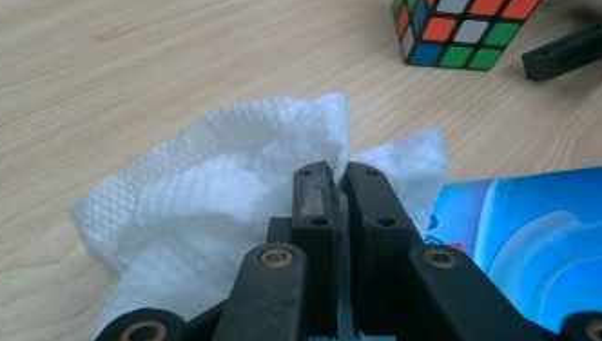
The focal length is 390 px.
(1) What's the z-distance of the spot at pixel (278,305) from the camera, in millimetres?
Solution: 60 mm or so.
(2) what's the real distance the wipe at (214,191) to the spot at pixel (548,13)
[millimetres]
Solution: Straight line: 280 mm.
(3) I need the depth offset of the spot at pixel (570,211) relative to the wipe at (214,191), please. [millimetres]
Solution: Looks like -29 mm.
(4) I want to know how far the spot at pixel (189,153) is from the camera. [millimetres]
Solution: It's 164 mm away.
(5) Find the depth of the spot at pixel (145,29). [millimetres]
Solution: That's 229 mm.
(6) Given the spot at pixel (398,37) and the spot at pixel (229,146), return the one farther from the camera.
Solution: The spot at pixel (398,37).
